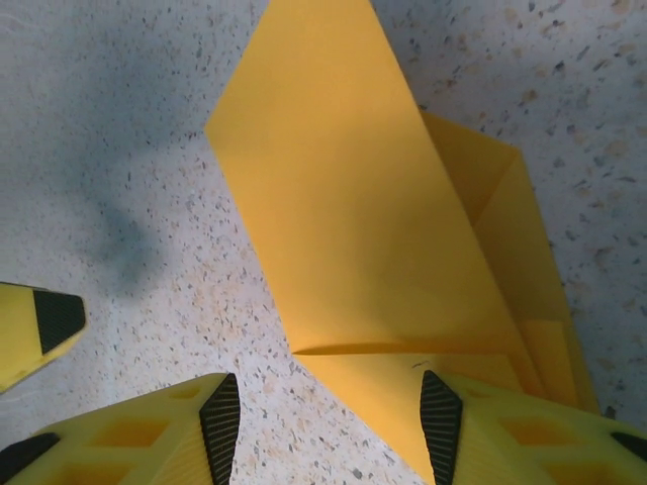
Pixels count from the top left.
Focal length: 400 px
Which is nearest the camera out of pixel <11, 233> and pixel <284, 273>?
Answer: Pixel <284, 273> sits closer.
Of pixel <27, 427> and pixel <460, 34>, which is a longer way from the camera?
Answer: That's pixel <27, 427>.
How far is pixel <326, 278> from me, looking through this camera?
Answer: Estimated at 12.0 centimeters.
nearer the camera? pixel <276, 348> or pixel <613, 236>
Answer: Pixel <613, 236> is the nearer one.
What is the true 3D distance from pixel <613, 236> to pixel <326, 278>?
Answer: Around 7.4 centimeters, point to point.
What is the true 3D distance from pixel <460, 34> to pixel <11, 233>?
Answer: Somewhere around 42.2 centimeters.
